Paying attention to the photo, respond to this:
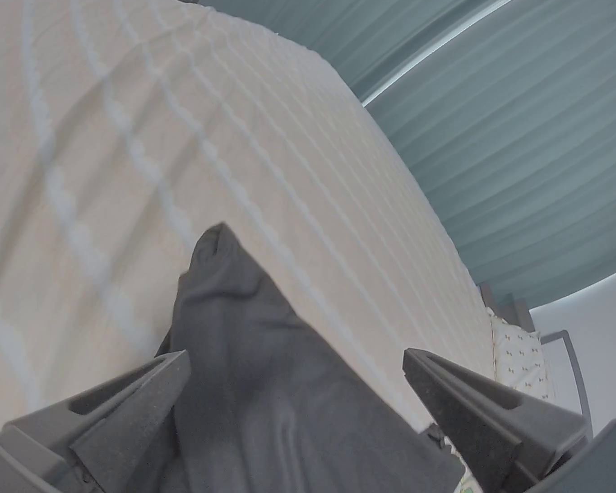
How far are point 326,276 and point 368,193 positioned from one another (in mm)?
282

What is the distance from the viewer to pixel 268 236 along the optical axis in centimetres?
23.9

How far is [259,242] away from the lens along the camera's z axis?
0.746 feet

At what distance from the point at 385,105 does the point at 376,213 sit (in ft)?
3.429

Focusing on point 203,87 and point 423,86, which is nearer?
point 203,87

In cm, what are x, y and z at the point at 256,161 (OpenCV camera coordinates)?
(-6.2, -10.4, 27.3)

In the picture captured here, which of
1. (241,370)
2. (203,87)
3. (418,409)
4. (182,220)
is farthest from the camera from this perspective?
(418,409)

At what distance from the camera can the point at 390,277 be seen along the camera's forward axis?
399mm

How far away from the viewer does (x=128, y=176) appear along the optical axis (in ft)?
0.501

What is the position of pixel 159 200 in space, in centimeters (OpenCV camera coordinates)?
(-12.1, -3.7, 16.7)

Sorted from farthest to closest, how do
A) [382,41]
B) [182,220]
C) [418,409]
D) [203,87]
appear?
1. [382,41]
2. [418,409]
3. [203,87]
4. [182,220]

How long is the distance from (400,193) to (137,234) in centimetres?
69.7

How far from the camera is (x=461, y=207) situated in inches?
49.35

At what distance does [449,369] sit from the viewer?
0.228ft

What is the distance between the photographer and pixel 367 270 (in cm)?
35.1

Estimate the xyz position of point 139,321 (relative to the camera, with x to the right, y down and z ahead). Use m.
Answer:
(-0.109, 0.050, 0.127)

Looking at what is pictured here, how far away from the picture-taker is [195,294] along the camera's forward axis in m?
0.154

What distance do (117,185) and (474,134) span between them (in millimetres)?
1483

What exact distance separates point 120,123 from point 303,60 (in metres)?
0.723

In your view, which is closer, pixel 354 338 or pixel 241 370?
pixel 241 370

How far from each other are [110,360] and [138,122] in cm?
20.4

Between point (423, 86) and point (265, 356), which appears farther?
point (423, 86)

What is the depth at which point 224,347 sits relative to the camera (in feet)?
0.507
